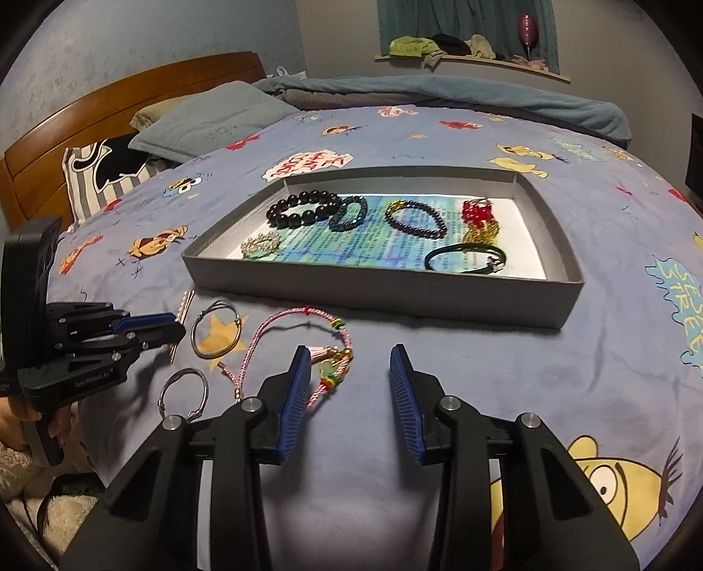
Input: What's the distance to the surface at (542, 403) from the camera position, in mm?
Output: Estimated at 98 millimeters.
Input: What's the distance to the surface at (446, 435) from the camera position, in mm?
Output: Estimated at 67 millimeters.
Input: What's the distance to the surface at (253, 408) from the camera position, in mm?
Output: Estimated at 73 millimeters.
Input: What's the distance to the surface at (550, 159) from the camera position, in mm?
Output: Estimated at 366 millimeters.
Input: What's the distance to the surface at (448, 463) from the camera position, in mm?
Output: Estimated at 61 millimeters.
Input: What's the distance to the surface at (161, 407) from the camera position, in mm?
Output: Estimated at 146 millimeters.
